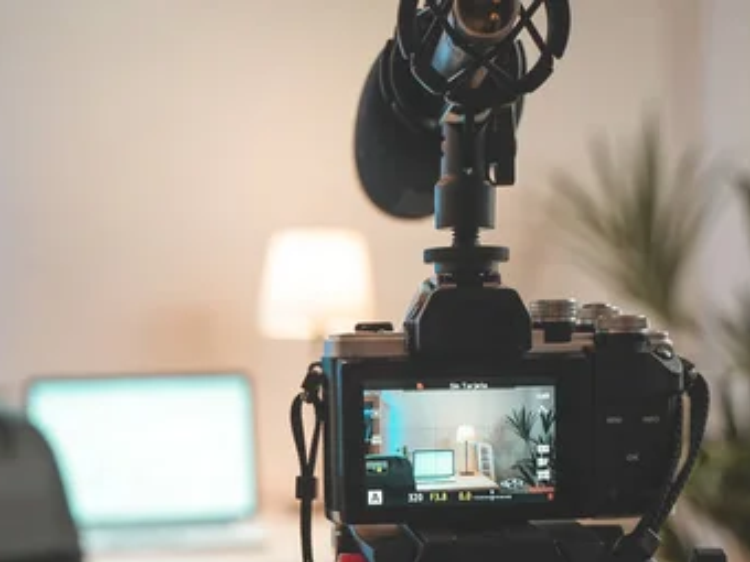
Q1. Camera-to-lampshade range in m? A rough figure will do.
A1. From where the picture was taken, the lampshade is about 2.2 m away.

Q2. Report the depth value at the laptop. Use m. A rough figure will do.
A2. The z-distance from the camera to the laptop is 2.2 m.

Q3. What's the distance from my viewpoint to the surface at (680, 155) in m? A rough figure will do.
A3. The z-distance from the camera to the surface at (680, 155) is 2.2 m.

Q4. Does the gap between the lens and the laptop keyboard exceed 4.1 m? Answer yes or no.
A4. No

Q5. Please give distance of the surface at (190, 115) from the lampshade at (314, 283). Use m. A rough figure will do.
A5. The surface at (190, 115) and the lampshade at (314, 283) sit about 0.4 m from each other.

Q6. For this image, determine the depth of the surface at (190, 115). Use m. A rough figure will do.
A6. Measured from the camera, the surface at (190, 115) is 2.3 m away.

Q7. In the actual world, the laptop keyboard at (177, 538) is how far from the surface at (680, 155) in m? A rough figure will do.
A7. From the laptop keyboard at (177, 538) to the surface at (680, 155) it is 0.9 m.

